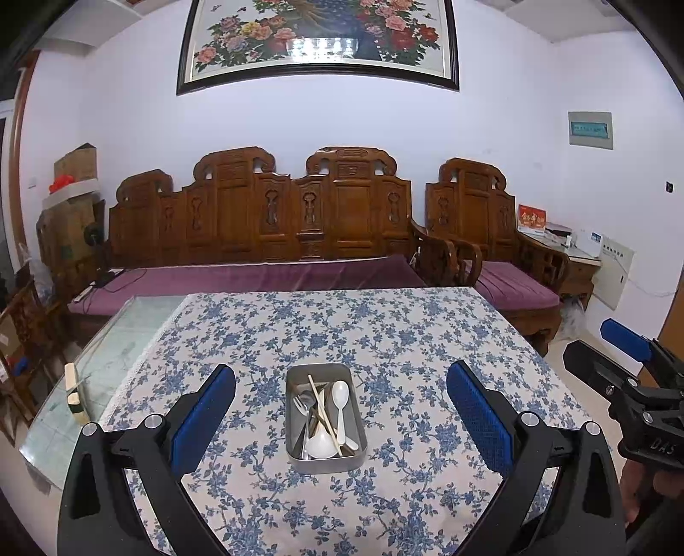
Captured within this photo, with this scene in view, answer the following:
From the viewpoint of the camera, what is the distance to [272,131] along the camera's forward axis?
129.6 cm

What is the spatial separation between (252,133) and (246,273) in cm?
84.2

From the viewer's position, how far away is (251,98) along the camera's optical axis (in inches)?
46.84

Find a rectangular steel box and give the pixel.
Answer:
[296,453]

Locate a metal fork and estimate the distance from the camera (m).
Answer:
(301, 405), 0.455 m

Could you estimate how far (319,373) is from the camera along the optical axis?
1.678ft

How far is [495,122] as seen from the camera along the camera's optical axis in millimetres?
1292

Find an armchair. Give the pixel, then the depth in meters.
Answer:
(491, 221), 1.509 meters

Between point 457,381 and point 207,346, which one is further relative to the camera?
point 207,346

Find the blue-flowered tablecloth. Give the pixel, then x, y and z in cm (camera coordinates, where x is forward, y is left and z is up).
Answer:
[384,332], at (68.8, -11.3, -11.2)

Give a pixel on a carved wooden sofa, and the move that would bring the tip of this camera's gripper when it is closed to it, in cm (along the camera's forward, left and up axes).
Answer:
(265,221), offset (130.5, 44.0, 43.3)

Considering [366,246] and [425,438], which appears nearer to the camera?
[425,438]

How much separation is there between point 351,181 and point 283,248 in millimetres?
552

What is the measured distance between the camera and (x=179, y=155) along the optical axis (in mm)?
1281

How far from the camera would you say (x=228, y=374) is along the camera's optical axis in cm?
10.9

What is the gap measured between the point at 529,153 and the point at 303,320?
1.947m

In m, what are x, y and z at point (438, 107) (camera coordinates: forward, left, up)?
(1.267, -0.603, 1.144)

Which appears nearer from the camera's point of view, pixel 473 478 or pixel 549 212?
pixel 473 478

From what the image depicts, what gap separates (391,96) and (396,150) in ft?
1.194

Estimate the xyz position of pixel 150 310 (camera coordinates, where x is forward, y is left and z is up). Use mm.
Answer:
(748, 673, -68)

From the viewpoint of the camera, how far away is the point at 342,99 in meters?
1.244

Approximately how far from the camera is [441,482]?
0.314 metres

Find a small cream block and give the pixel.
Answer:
[74,396]
